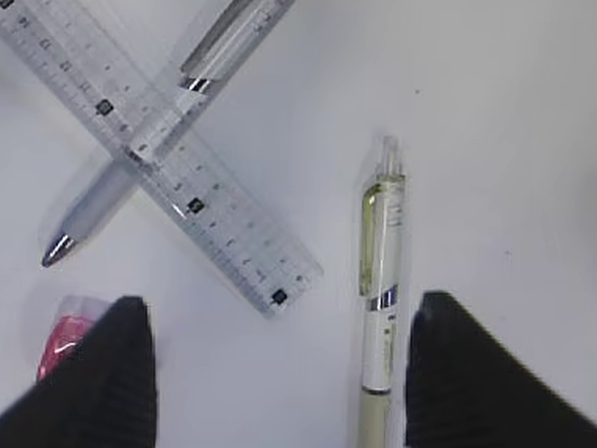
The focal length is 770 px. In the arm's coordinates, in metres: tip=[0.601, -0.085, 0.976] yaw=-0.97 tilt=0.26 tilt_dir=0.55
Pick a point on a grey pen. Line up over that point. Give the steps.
Grey pen: at (260, 3)
Where the gripper would land: (265, 141)
Gap right in the image ≈ -0.001 m
Gap up in the image ≈ 0.053 m
Image right, in the arm's axes = (cos(yaw), sin(yaw)) = (cos(-0.97), sin(-0.97)) = (0.565, -0.825)
Image up, in the arm's axes = (-sin(yaw), cos(yaw)) = (0.825, 0.565)
Move = gap right * image right + gap up * image up = -0.001 * (0.565, -0.825) + 0.053 * (0.825, 0.565) = (0.043, 0.031) m
New position = tip + move = (0.601, -0.085) + (0.043, 0.031) = (0.644, -0.054) m
Distance to move = sqrt(0.043^2 + 0.031^2) = 0.053 m
Lined up before moving (within 0.02 m)? 0.053 >= 0.02, so no
